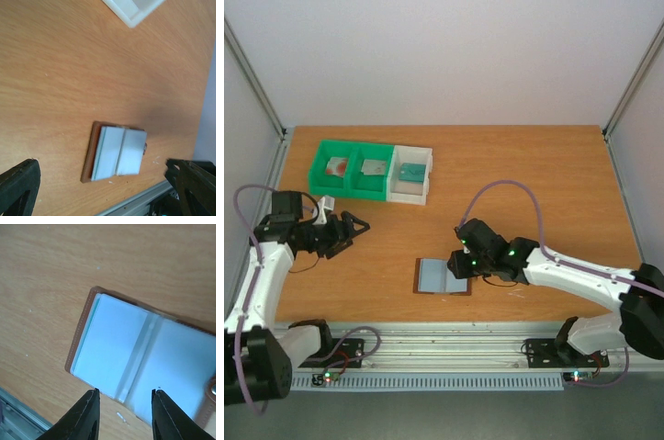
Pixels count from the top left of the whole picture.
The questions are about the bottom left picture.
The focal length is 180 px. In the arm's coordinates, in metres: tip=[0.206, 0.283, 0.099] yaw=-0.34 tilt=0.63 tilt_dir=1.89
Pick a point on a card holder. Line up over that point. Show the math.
Card holder: at (153, 363)
Spot straight below the gripper: (158, 375)
Offset right in the image: about -0.005 m
Offset up in the image: about 0.010 m
Image right, in the arm's axes = (cos(yaw), sin(yaw)) = (cos(-0.34), sin(-0.34)) = (0.943, -0.333)
Image up, in the arm's axes = (-sin(yaw), cos(yaw)) = (0.333, 0.943)
Move = offset right * image right + offset up * image up = -0.005 * (0.943, -0.333) + 0.010 * (0.333, 0.943) = (-0.001, 0.011) m
Goal = tip + move = (0.206, 0.283) + (-0.001, 0.011) = (0.205, 0.294) m
Distance to move = sqrt((-0.001)^2 + 0.011^2) = 0.011 m
Already lined up (within 0.02 m)? 0.011 < 0.02, so yes
